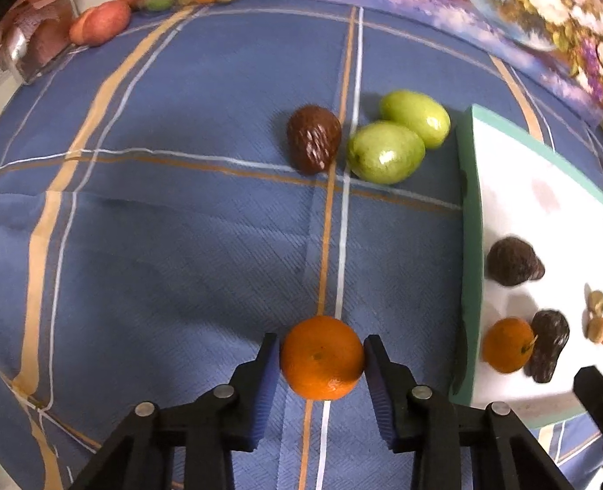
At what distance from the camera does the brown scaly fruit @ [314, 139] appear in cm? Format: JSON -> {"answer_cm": 14.3}
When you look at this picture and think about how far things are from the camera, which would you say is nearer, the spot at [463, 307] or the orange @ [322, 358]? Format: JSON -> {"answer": "orange @ [322, 358]"}
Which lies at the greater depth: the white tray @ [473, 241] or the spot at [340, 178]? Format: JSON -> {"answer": "spot at [340, 178]"}
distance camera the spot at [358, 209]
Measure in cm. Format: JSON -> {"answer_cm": 15.7}
